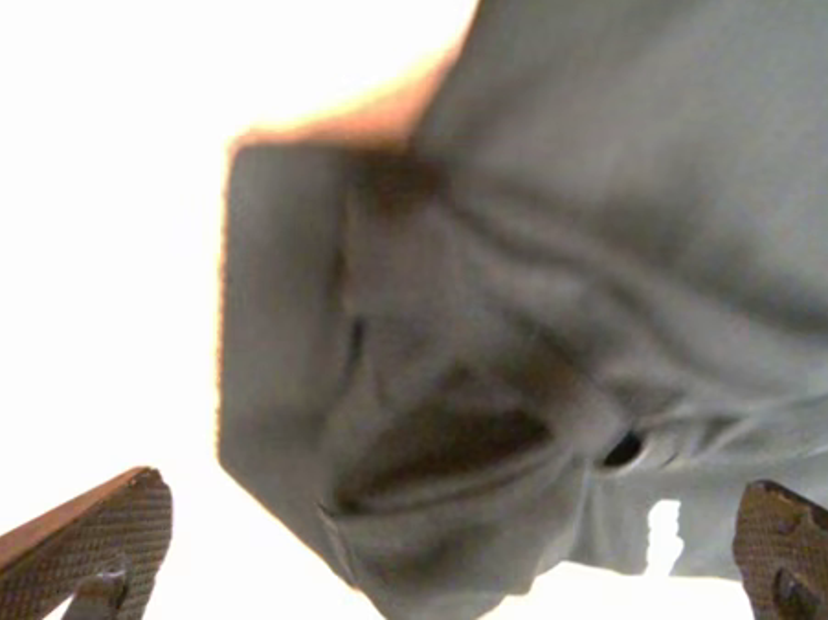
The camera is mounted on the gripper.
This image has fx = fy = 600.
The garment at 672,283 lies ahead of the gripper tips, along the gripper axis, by 12.4 cm.
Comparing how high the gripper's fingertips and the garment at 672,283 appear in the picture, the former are lower.
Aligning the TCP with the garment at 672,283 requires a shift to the right.
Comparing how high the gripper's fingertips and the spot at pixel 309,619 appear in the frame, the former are higher.
